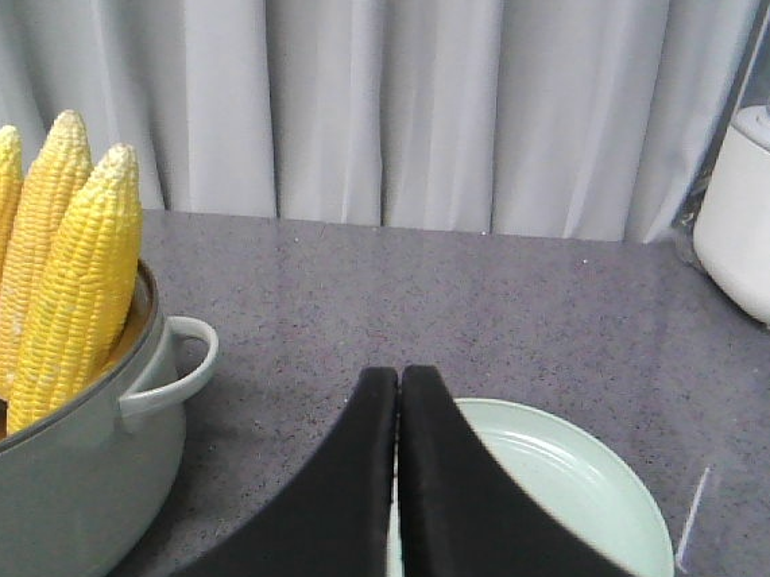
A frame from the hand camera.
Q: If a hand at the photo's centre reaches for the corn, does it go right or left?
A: left
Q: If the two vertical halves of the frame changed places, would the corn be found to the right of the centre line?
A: yes
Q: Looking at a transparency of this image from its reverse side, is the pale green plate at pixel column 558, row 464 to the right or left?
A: left
